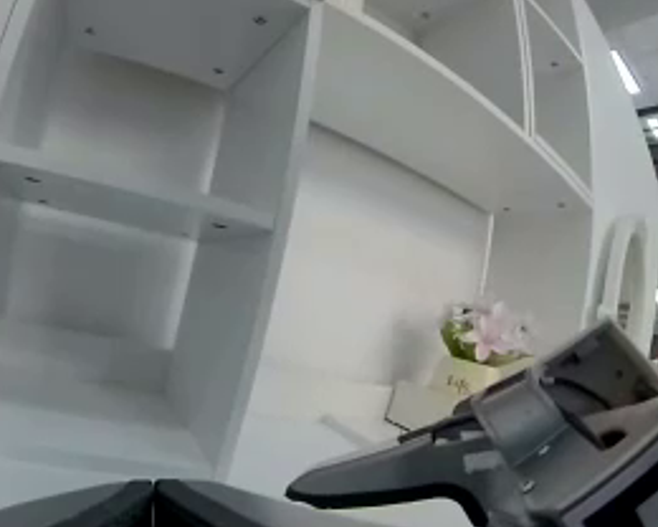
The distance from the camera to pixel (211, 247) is 18 in.
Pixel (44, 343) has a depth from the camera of 15 in.
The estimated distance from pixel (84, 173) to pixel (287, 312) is 17 in.
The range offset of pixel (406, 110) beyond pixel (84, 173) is 14 in.
